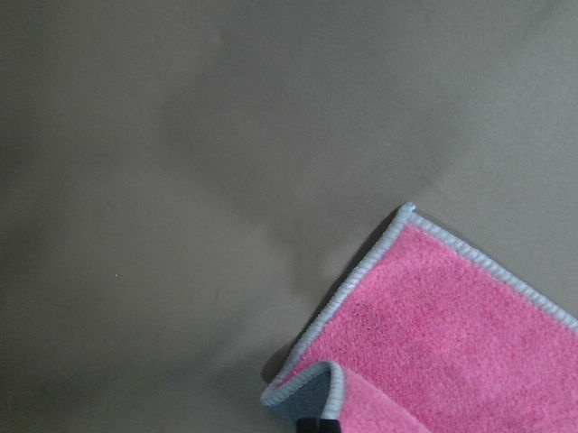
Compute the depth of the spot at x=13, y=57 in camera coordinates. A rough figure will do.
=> 20 centimetres.
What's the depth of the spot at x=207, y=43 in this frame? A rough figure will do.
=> 19 centimetres.
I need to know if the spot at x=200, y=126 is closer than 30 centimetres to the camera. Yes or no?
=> Yes.
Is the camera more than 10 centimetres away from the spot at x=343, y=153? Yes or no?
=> Yes.
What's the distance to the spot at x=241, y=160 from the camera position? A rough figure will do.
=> 20 centimetres.
